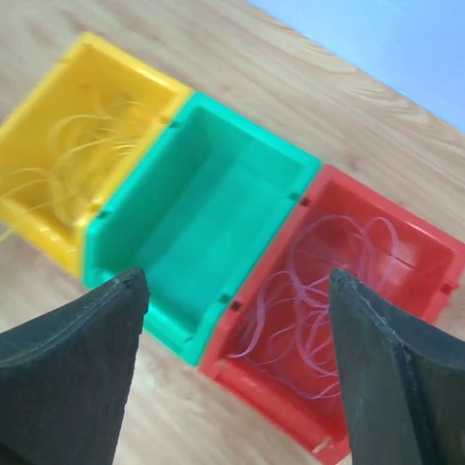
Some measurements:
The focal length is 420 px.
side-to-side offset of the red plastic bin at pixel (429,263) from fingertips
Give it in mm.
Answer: 144 right
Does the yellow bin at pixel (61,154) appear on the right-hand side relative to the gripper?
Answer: no
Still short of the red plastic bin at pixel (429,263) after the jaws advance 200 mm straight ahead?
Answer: no
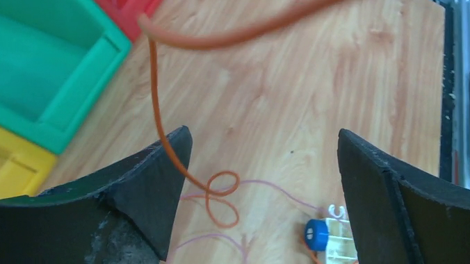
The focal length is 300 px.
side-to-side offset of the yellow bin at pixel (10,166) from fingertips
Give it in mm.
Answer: 176 left
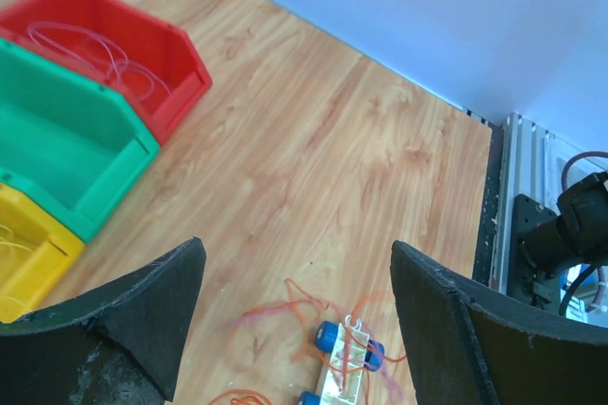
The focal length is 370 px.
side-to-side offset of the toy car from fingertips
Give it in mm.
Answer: 63 right
